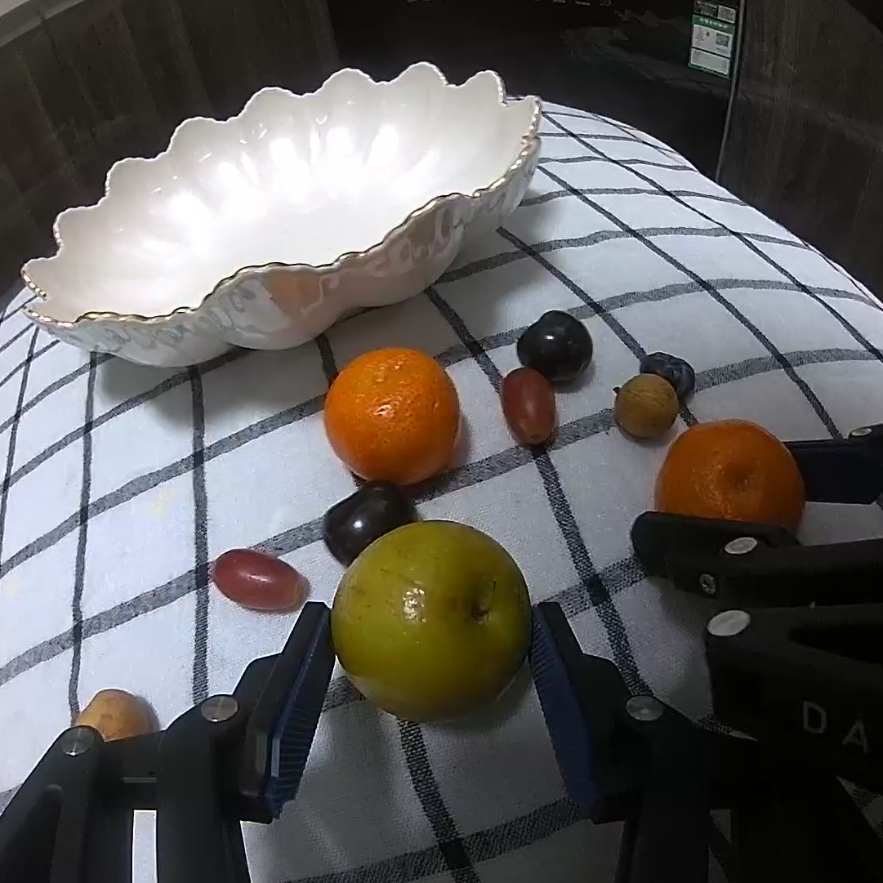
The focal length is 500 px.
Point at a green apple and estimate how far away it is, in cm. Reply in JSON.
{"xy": [434, 607], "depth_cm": 9.8}
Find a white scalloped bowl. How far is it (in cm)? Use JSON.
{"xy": [297, 212], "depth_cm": 26.8}
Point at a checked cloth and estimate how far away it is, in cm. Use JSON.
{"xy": [429, 858], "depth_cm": 10.4}
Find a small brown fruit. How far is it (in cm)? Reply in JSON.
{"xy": [647, 400], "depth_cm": 15.1}
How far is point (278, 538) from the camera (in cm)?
16.3
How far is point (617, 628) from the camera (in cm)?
13.2
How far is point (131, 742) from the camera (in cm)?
6.8
